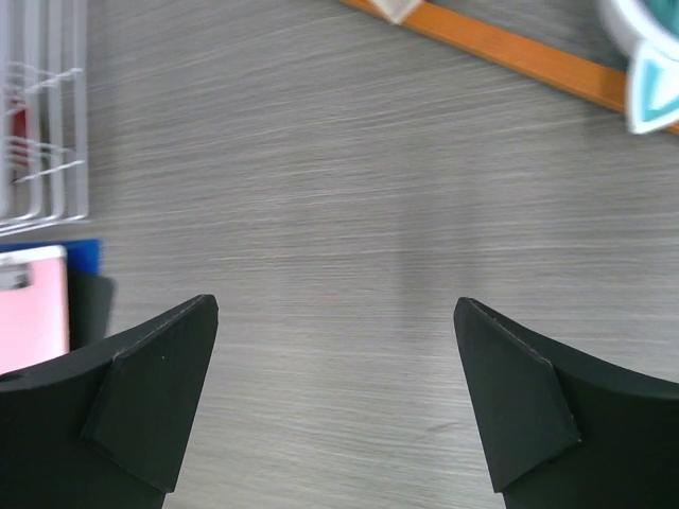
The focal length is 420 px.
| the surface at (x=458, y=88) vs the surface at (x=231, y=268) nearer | The surface at (x=458, y=88) |
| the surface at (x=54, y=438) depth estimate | 6.6 cm |
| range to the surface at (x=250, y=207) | 39.3 cm |
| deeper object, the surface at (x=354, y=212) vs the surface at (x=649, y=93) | The surface at (x=354, y=212) |
